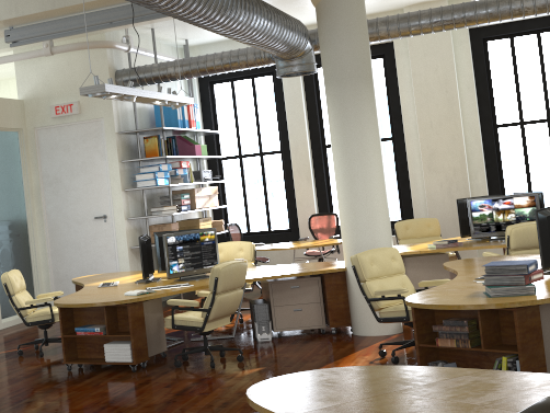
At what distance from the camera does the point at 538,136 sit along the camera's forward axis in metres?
24.7

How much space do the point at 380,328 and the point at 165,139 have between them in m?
5.89

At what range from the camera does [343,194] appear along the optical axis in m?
11.2

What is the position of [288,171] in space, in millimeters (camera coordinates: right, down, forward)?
(217, -634, 18300)

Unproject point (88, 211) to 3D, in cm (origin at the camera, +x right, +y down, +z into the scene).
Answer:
(-285, 10, 1512)

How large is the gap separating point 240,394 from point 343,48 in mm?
4350

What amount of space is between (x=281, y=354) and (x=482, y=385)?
5631mm

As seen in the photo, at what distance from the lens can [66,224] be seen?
1521 centimetres

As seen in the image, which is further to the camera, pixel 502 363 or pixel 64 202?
pixel 64 202

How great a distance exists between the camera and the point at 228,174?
2409 centimetres

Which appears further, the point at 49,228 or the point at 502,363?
the point at 49,228

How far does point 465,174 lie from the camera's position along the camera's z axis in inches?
678

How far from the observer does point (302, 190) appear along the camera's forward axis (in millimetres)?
18070

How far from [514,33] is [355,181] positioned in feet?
24.3

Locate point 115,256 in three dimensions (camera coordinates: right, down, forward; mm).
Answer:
(-2406, 792, 15038)

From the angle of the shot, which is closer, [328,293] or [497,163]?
[328,293]

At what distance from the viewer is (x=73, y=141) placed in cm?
1512

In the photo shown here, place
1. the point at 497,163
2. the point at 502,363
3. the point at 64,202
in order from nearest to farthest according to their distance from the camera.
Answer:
the point at 502,363 → the point at 64,202 → the point at 497,163

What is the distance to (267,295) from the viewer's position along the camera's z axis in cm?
1157

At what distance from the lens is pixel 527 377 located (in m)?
4.95

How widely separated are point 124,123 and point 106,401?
755cm

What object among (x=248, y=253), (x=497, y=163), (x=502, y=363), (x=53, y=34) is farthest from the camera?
(x=497, y=163)

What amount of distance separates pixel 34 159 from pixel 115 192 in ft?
4.92
